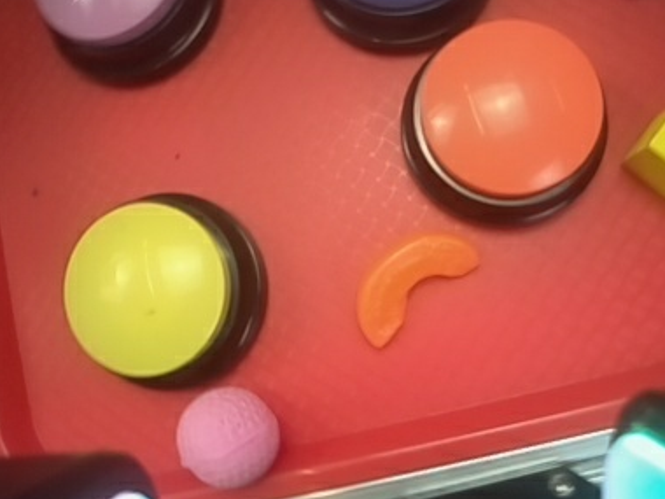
**Could you tell me the width of the yellow button at 146,288 (mm)?**
70mm, roughly.

**The orange button at 508,109 — how wide is it in reality (mm)?**
Maybe 73mm.

**how wide would u say the pink ball at 228,436 is
Use mm.**
Something like 40mm.

